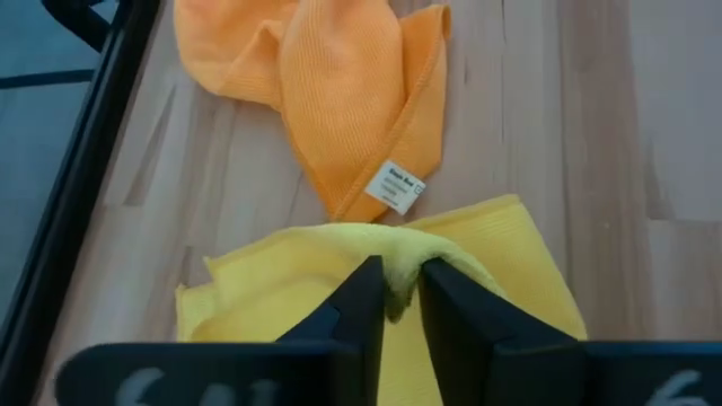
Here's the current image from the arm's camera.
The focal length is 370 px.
How far are the white care tag seen at (395, 186) and the soft yellow microfiber towel seen at (282, 274) from each other? Answer in a sentence.
=> I'd say 0.080 m.
will need to grip the white care tag, how wide is it
Answer in a sentence.
=> I'd put it at 0.025 m.
